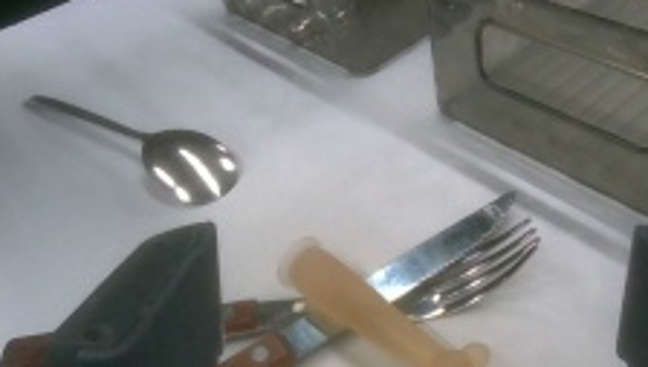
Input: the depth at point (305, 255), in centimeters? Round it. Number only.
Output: 23
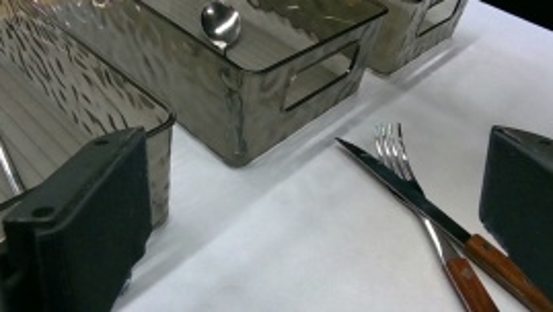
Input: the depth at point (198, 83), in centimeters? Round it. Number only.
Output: 27
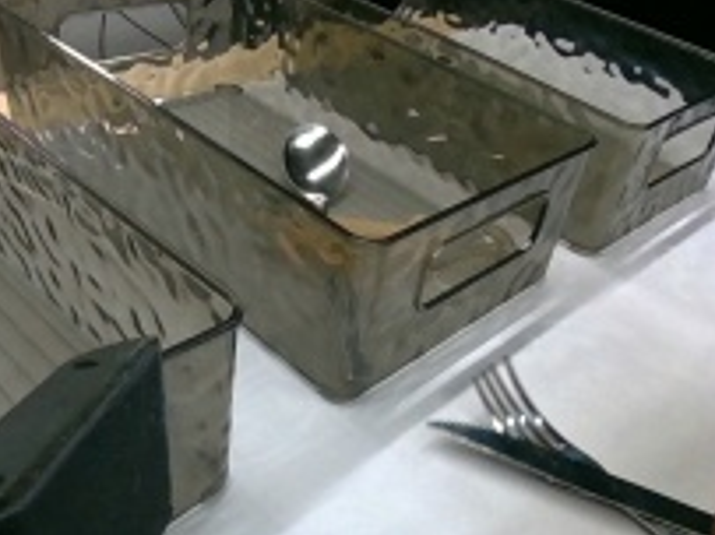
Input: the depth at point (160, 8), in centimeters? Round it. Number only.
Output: 45
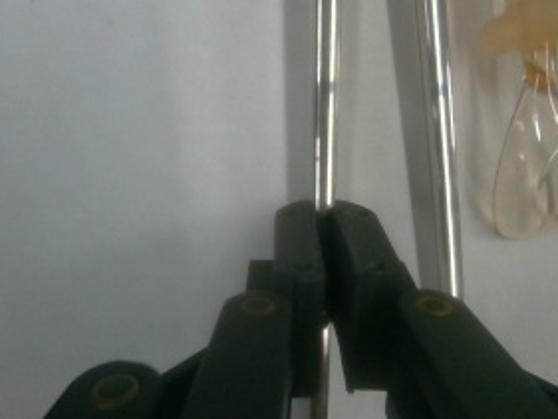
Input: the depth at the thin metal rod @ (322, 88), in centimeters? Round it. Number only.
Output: 11
